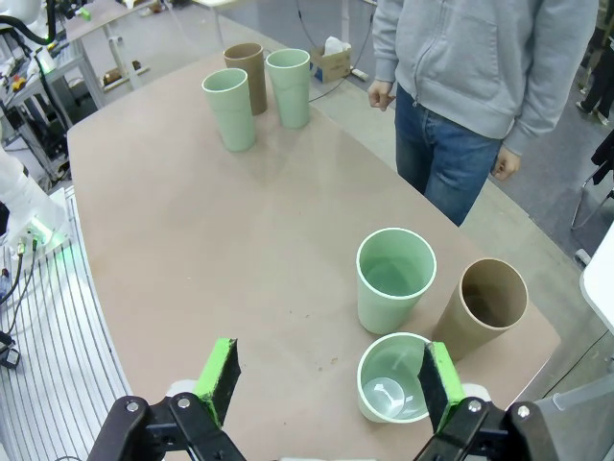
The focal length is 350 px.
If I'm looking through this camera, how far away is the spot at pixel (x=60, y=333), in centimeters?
approximately 64.8 cm

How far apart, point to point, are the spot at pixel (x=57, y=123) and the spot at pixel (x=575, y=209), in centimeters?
approximately 372.9 cm

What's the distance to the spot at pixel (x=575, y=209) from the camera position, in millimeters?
approximately 1687 mm

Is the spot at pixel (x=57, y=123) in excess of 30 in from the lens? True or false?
true

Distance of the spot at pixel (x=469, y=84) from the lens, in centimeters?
approximately 61.3 cm

